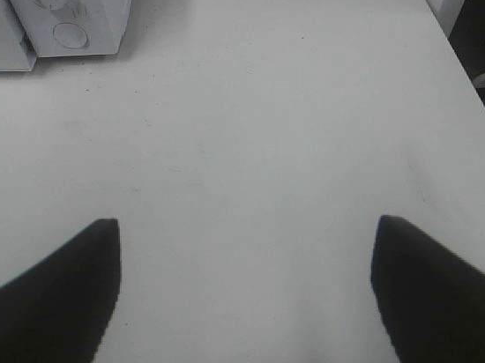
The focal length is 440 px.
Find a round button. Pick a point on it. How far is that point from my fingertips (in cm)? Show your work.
Where the fingertips would meet: pixel (247, 248), depth ≈ 12.0 cm
Round button: pixel (69, 34), depth ≈ 48.9 cm
Forward = object depth - fingertip depth = 48.9 - 12.0 = 36.9 cm
Right of the fingertips ≈ -19.6 cm
Down from the fingertips ≈ -14.1 cm
Total distance = sqrt(forward^2 + right^2 + down^2) = sqrt(36.9^2 + (-19.6)^2 + (-14.1)^2) = 44.1 cm
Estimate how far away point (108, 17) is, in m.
0.476
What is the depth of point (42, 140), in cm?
45.5
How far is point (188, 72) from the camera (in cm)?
51.6
